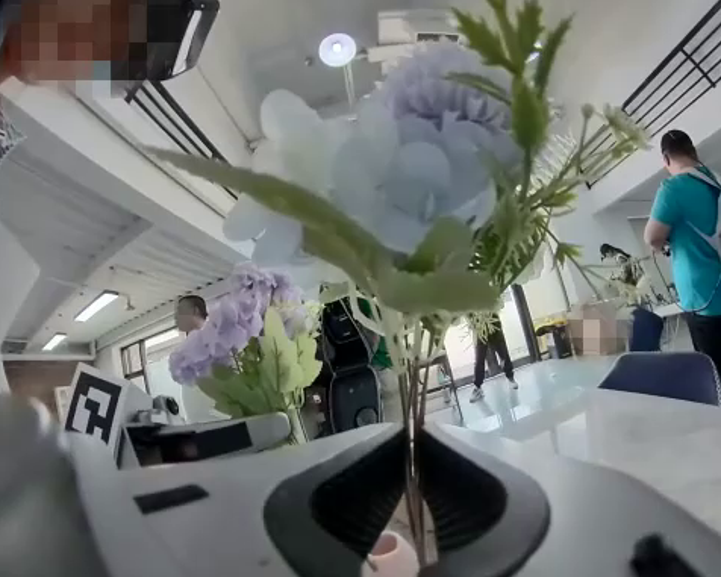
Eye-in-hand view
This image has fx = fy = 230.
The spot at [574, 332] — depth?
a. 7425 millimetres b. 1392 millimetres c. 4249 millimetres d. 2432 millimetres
d. 2432 millimetres
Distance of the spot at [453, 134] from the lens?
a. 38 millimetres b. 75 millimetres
b. 75 millimetres
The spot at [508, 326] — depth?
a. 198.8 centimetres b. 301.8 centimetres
b. 301.8 centimetres
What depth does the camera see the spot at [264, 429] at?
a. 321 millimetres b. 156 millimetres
b. 156 millimetres
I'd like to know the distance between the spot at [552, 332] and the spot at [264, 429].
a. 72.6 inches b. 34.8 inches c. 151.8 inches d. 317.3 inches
c. 151.8 inches
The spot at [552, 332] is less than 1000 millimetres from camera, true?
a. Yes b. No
b. No
